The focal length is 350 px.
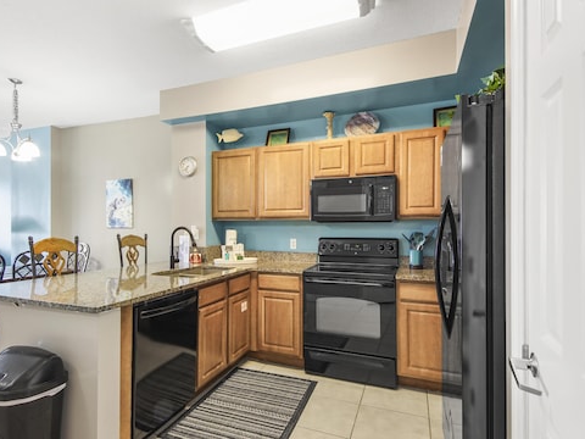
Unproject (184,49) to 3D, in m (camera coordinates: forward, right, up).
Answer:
(2.89, -0.92, 1.43)

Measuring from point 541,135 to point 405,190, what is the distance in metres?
2.16

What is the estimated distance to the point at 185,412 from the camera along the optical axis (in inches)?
90.6

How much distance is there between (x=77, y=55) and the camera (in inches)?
115

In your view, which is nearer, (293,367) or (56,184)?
(293,367)

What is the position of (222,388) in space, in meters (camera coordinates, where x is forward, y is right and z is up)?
(2.67, -0.55, -1.30)

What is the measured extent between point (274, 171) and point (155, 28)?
1.60m

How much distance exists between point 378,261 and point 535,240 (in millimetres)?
2378

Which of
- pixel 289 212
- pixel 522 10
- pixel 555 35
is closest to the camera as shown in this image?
pixel 555 35

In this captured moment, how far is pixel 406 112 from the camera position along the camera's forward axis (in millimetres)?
3451

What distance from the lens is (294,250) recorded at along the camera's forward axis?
3.76 meters

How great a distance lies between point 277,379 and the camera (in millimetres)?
2865

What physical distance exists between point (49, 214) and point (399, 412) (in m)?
5.22

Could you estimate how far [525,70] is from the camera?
113cm

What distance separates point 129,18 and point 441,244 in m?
2.53

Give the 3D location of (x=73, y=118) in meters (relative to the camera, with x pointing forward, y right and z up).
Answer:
(4.68, -3.10, 1.42)

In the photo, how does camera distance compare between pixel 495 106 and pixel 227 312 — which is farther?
pixel 227 312

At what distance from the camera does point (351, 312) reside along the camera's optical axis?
2850mm

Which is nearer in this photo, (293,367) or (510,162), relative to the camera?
(510,162)

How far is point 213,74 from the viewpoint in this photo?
339 centimetres

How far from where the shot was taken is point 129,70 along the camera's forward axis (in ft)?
10.7

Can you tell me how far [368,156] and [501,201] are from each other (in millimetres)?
2033

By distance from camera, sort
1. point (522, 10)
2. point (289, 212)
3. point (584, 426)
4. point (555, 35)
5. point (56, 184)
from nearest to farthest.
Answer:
point (584, 426) < point (555, 35) < point (522, 10) < point (289, 212) < point (56, 184)
